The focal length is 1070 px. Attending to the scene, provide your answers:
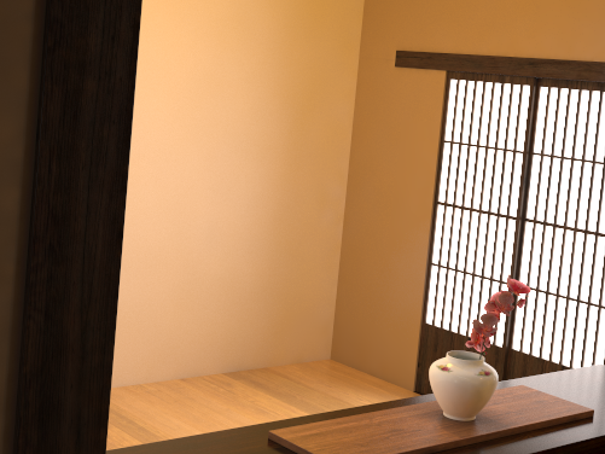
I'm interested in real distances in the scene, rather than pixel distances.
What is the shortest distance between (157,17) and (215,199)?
116cm

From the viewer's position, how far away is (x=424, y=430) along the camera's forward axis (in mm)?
2818

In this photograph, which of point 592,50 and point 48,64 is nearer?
point 48,64

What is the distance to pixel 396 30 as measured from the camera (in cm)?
677

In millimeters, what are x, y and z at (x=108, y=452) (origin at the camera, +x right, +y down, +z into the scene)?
(-448, 518, 2522)

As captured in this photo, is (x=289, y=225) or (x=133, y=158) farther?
(x=289, y=225)

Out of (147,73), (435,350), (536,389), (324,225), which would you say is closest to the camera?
(536,389)

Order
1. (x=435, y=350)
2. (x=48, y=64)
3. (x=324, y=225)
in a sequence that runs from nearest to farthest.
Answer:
1. (x=48, y=64)
2. (x=435, y=350)
3. (x=324, y=225)

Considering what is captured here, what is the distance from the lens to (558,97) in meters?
5.88

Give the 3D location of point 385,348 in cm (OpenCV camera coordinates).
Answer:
(54, 77, 691)

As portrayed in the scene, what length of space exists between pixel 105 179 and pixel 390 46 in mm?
5049

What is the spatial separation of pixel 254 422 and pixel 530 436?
3135 millimetres

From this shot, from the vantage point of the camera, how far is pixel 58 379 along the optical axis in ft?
6.50

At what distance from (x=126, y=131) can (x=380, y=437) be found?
1156 mm

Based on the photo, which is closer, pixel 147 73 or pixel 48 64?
pixel 48 64

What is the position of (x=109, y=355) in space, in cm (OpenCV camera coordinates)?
(-36, 24, 204)

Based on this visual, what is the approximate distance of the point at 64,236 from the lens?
6.36 ft

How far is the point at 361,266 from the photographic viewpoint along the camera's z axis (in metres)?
7.07

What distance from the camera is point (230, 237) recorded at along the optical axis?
662 cm

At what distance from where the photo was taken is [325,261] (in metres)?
7.16

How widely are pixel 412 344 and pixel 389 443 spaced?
4.07 meters

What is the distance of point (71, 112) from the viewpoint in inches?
75.0

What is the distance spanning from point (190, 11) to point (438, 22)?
60.1 inches
